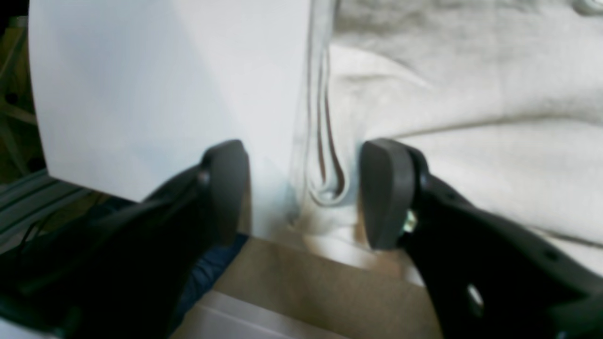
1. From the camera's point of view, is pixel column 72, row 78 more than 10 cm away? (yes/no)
Yes
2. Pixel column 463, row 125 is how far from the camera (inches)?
4.2 in
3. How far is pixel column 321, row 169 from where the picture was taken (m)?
0.115 m
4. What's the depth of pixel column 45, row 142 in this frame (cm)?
15.8 cm
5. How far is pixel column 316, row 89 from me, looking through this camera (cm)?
11.1 cm
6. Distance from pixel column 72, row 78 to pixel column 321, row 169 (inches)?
5.7 in
